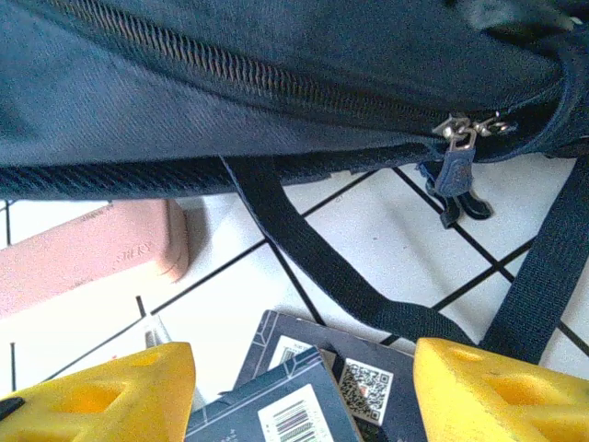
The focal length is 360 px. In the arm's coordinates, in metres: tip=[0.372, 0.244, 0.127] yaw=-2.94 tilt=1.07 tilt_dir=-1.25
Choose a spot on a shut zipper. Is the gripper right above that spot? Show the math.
Shut zipper: pixel (236, 72)
Spot straight below the gripper: (345, 407)
Error right in the image ≈ -0.005 m
Error up in the image ≈ 0.056 m
Image right, in the arm's axes = (cos(yaw), sin(yaw)) = (cos(-2.94), sin(-2.94)) = (-0.980, -0.200)
Image up, in the arm's axes = (-sin(yaw), cos(yaw)) = (0.200, -0.980)
Move = error right × image right + error up × image up = -0.005 × (-0.980, -0.200) + 0.056 × (0.200, -0.980) = (0.016, -0.054) m
Target = tip + move = (0.372, 0.244) + (0.016, -0.054) = (0.388, 0.190) m
Length of the move = √(0.016² + (-0.054)²) = 0.056 m
Lined up (within 0.02 m)? 0.056 ≥ 0.02, so no
